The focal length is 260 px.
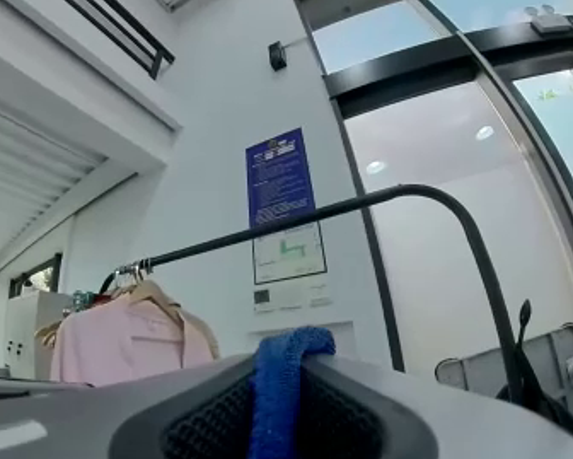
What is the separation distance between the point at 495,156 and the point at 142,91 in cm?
195.7

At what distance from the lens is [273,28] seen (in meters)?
1.497

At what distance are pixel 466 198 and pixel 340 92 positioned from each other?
919mm

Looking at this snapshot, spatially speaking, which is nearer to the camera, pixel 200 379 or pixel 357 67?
pixel 200 379

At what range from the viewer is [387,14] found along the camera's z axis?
1.714m

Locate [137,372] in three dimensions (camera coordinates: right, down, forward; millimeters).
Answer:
(-337, 326, 491)

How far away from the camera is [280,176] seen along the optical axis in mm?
1088

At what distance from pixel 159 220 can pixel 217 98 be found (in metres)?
0.835

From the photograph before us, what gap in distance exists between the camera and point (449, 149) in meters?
1.164

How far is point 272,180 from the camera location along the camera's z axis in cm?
110.2

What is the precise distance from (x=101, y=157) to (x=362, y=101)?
1913 millimetres

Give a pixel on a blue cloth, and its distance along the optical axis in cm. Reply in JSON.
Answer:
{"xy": [283, 384], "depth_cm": 8.7}

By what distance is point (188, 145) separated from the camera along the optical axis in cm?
145.5

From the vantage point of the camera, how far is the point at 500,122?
108.4cm

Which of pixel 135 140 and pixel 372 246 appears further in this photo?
pixel 135 140

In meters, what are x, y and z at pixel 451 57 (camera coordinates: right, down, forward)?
(0.957, -0.998, 1.174)

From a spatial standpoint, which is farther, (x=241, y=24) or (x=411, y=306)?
(x=241, y=24)

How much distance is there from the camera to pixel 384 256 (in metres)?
1.123
